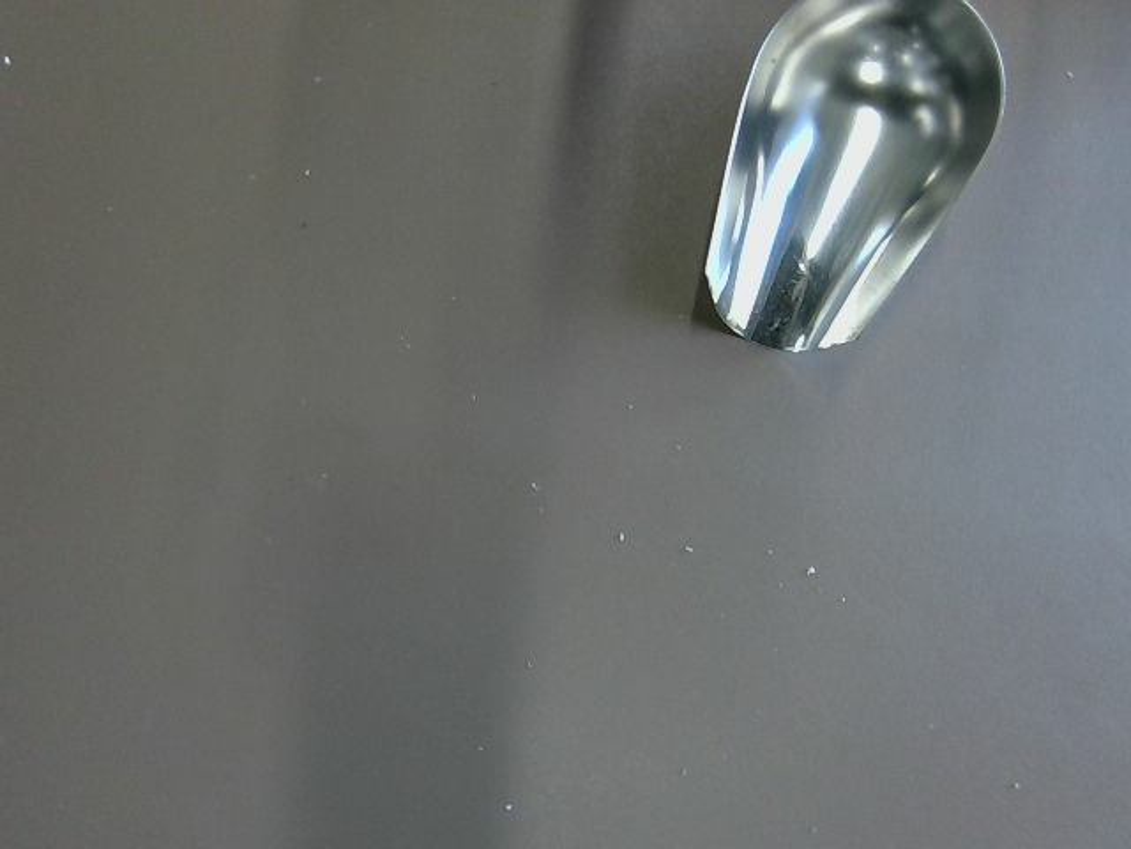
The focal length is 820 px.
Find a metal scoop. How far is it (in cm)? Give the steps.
Position in the image: (873, 101)
Edges: (733, 137), (955, 197)
Span in the image = √((955 − 733)² + (197 − 137)²) = 230 px
True span ≈ 9.2 cm
Depth = focal length × true span ÷ span in the image = 820 × 9.2 ÷ 230 = 32.8 cm
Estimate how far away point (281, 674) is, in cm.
34.3
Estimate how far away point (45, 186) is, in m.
0.358
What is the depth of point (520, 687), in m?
0.341
